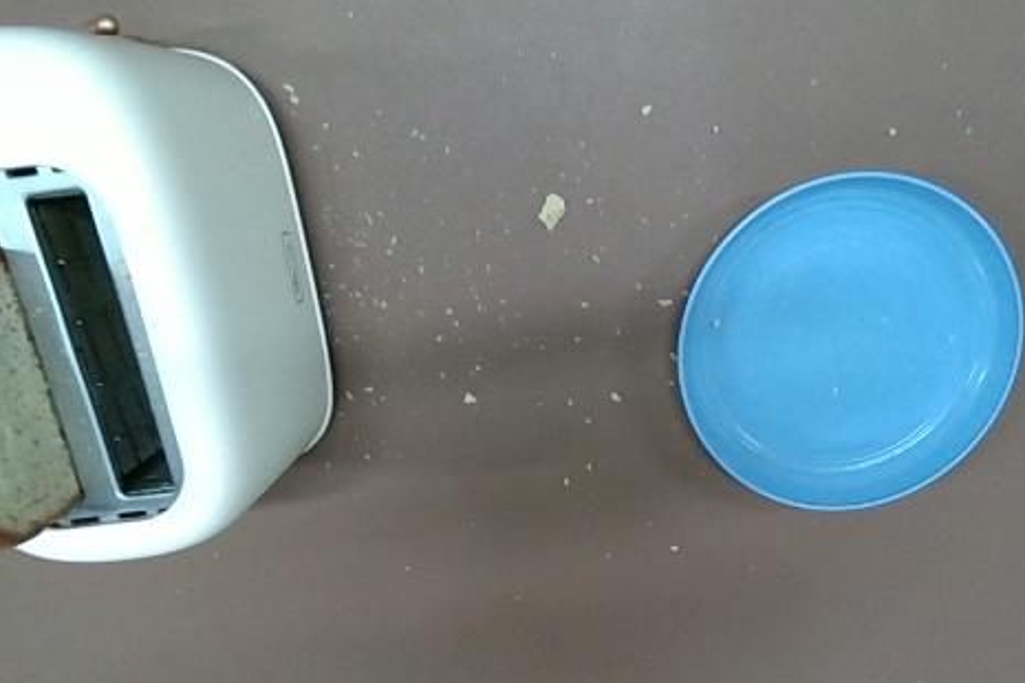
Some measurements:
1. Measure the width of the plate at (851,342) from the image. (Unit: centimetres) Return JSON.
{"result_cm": 19.8}
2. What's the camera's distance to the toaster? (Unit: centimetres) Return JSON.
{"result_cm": 32.7}
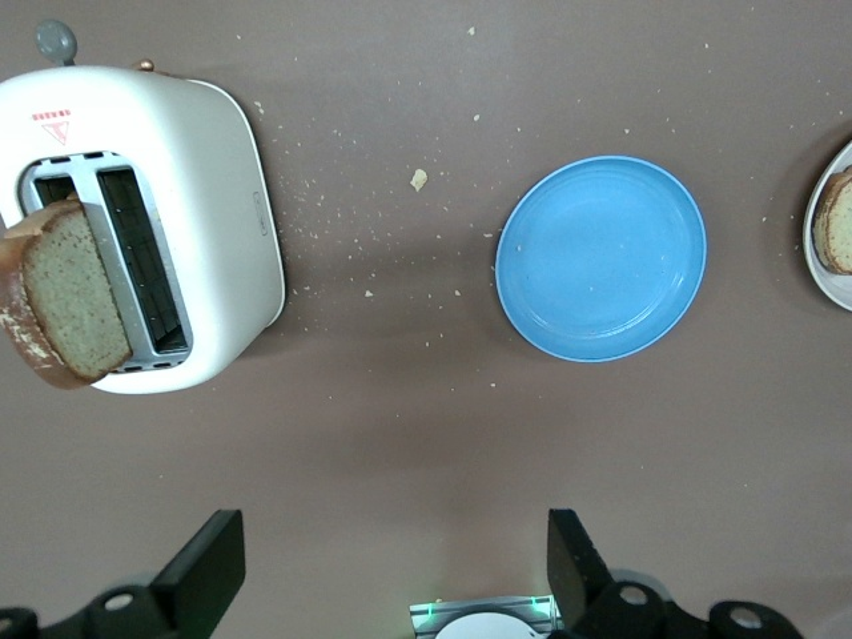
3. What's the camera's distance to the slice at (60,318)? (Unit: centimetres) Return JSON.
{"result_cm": 30.2}
